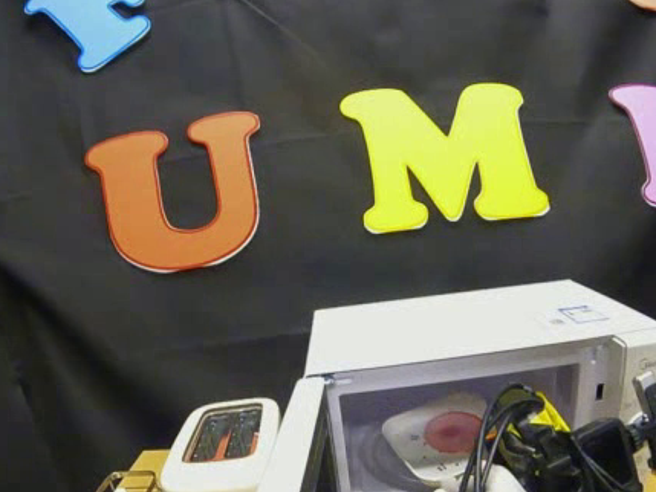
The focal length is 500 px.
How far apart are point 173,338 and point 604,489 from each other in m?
0.69

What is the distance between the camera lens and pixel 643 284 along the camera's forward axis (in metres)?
0.81

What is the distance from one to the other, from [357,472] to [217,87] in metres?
0.72

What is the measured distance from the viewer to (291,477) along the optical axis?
0.872 ft

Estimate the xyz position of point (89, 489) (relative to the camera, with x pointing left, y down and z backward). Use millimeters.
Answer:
(474, 530, -767)

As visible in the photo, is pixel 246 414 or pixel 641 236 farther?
pixel 641 236

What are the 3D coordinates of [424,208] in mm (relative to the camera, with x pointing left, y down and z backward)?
(-161, -76, -812)

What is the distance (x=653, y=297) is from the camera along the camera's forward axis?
80.9cm

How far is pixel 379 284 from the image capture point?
808 mm

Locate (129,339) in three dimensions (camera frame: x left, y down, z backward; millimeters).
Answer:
(340, 173, -771)

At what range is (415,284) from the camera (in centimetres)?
81.1

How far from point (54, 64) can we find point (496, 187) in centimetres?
83.7

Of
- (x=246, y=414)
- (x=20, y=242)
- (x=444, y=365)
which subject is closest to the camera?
(x=444, y=365)

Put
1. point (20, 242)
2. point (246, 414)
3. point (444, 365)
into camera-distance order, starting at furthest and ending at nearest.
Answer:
point (20, 242) > point (246, 414) > point (444, 365)

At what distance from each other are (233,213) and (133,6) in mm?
520

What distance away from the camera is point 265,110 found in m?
0.80

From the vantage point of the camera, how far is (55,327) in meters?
0.76

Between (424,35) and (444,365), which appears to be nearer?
(444,365)

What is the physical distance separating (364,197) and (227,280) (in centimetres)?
27.4

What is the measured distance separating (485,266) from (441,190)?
0.541ft

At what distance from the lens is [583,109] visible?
82.0cm

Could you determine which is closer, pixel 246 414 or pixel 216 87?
pixel 246 414

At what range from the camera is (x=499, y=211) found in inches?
32.13
